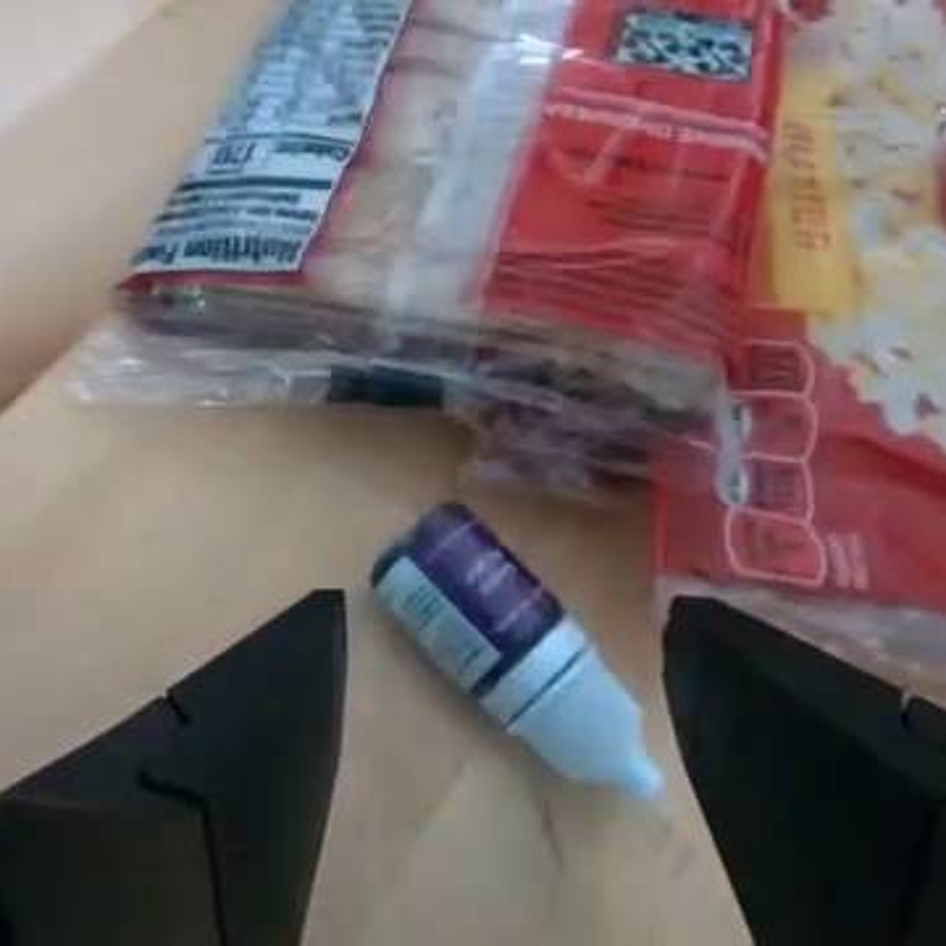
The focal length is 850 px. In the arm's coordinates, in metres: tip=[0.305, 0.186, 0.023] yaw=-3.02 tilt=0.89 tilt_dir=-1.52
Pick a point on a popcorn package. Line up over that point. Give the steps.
Popcorn package: pixel (942, 237)
Going straight down, the gripper lands at: (491, 644)
Gap right in the image ≈ 0.078 m
Gap up in the image ≈ 0.069 m
Image right, in the arm's axes = (cos(yaw), sin(yaw)) = (cos(-3.02), sin(-3.02)) = (-0.993, -0.121)
Image up, in the arm's axes = (-sin(yaw), cos(yaw)) = (0.121, -0.993)
Move = gap right · image right + gap up · image up = 0.078 · (-0.993, -0.121) + 0.069 · (0.121, -0.993) = (-0.069, -0.078) m
Goal = tip + move = (0.305, 0.186) + (-0.069, -0.078) = (0.236, 0.108) m
Length of the move = √((-0.069)² + (-0.078)²) = 0.104 m
Already lined up (within 0.02 m)? 0.104 ≥ 0.02, so no
